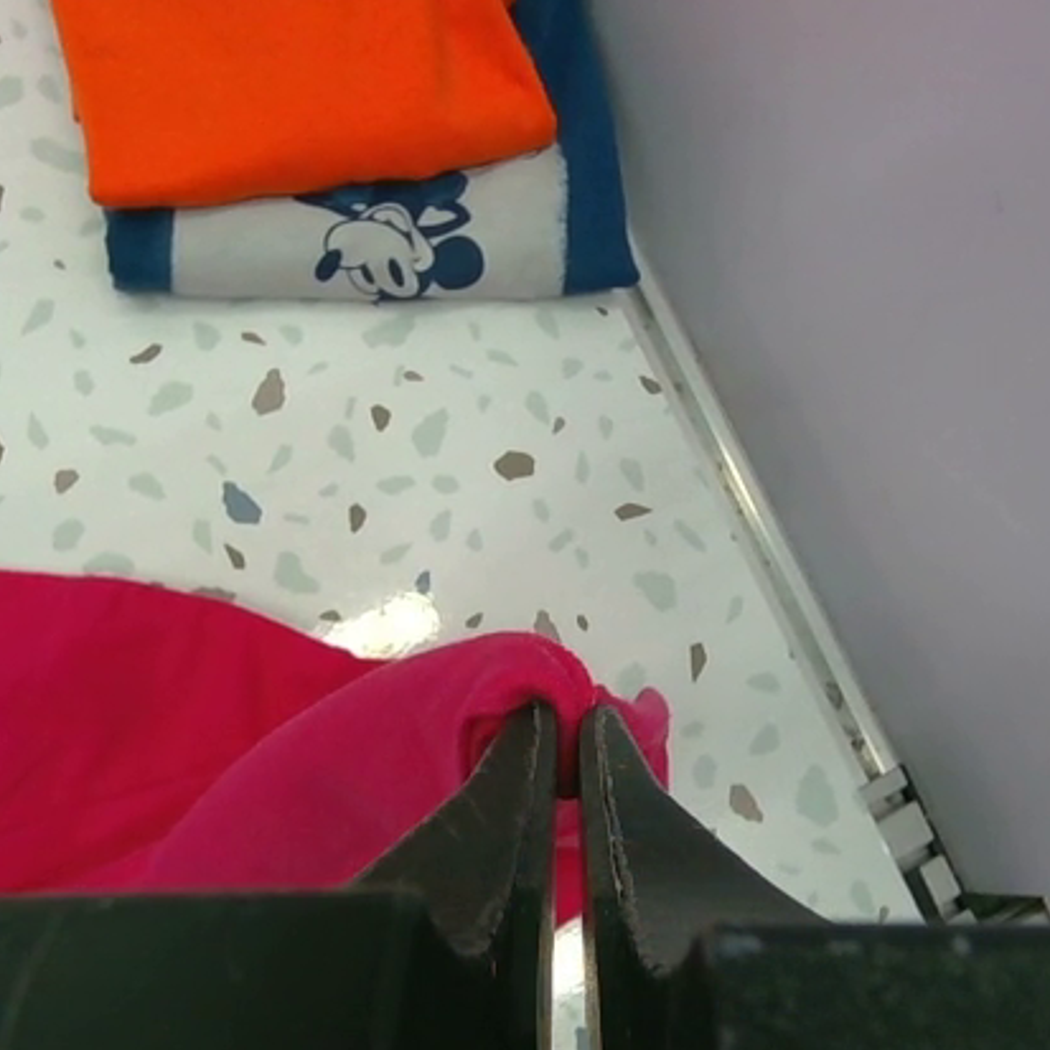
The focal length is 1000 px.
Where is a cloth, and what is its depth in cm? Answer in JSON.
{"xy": [214, 90], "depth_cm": 40.3}
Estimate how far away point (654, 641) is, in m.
0.46
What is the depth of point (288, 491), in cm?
43.4
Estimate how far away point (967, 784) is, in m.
0.49
